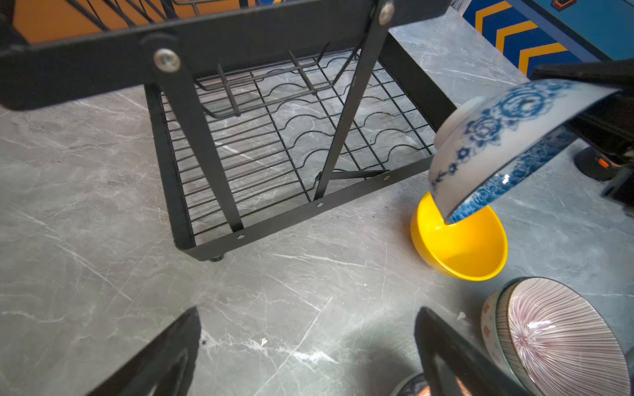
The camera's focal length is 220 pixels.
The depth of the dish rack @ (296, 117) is 0.387 meters.
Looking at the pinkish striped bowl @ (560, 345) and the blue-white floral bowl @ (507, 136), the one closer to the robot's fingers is the blue-white floral bowl.
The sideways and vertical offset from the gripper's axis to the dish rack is 0.018 meters to the left and 0.025 meters up.
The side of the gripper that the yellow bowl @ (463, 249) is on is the right.
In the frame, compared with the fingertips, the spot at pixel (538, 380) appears lower.
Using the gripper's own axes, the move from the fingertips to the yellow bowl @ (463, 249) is 0.217 meters to the right, 0.114 meters down and 0.177 meters forward.
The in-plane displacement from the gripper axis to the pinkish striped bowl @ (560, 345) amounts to 0.283 meters to the right and 0.166 meters down.
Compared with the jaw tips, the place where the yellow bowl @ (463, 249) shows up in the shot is higher.
